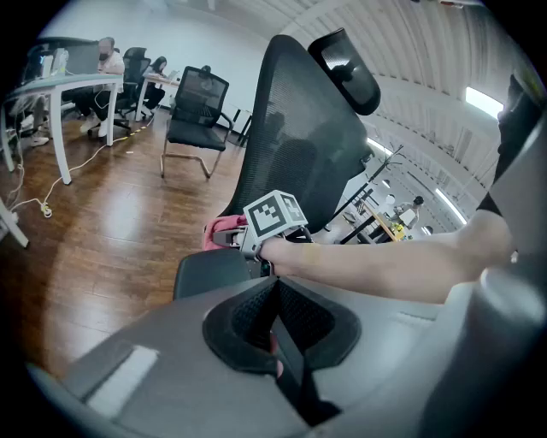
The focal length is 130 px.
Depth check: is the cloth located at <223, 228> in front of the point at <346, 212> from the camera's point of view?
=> Yes
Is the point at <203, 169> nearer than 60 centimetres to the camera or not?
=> No
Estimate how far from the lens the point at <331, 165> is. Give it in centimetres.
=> 37 centimetres
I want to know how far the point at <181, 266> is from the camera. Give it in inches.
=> 4 inches
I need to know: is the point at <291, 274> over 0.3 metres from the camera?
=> No
